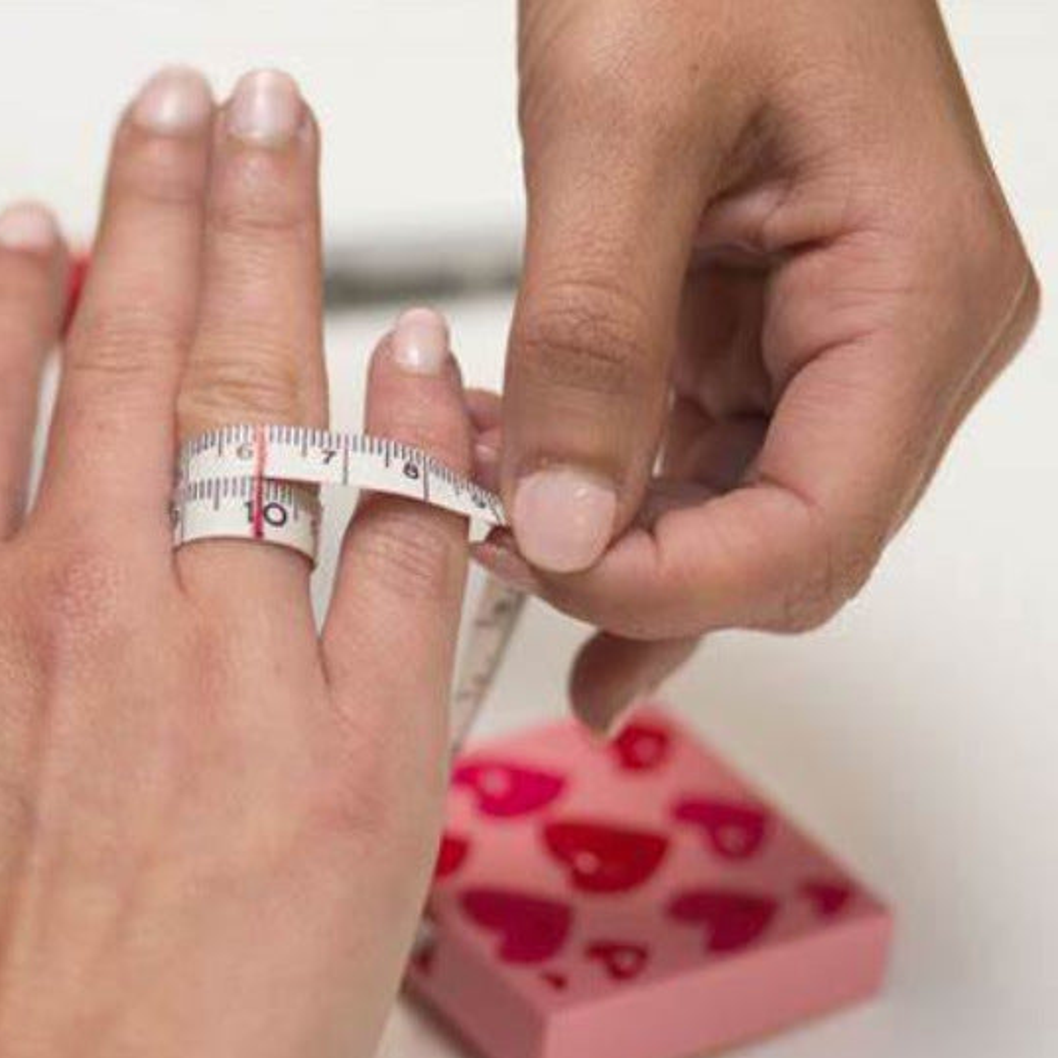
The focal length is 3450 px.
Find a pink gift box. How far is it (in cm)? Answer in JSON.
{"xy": [629, 909], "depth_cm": 53.0}
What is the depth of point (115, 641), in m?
0.452
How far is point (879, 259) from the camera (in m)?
0.479
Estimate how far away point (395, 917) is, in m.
0.445
